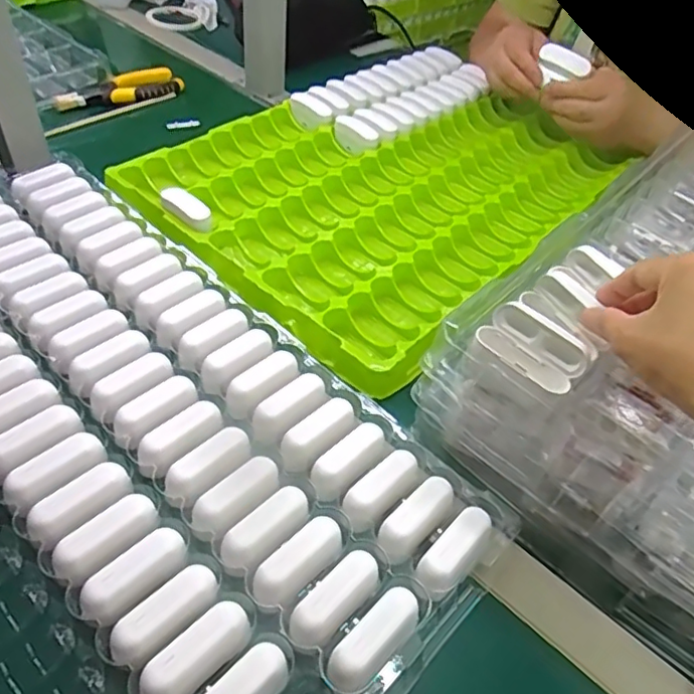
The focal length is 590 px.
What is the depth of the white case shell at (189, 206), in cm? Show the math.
Edges: (161, 191), (211, 226)
Actual span ≈ 6.0 cm
Span in the image = √((211 - 161)² + (226 - 191)²) = 61 px
Depth = focal length × actual span / span in the image = 590 × 6.0 / 61 = 58.0 cm
